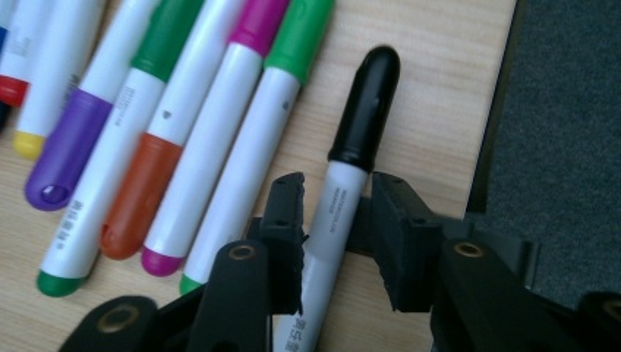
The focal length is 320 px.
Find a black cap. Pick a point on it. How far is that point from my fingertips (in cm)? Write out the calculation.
Where the fingertips would meet: at (335, 194), depth ≈ 11.2 cm
Black cap: at (374, 85), depth ≈ 11.3 cm
Ahead = object depth − fingertip depth = 11.3 − 11.2 = 0.1 cm
Right of the fingertips ≈ 1.4 cm
Down from the fingertips ≈ -3.9 cm
Total distance = √(ahead² + right² + down²) = √(0.1² + 1.4² + (-3.9)²) = 4.1 cm
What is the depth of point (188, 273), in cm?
11.4
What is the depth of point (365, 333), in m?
0.119
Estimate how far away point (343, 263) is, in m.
0.123
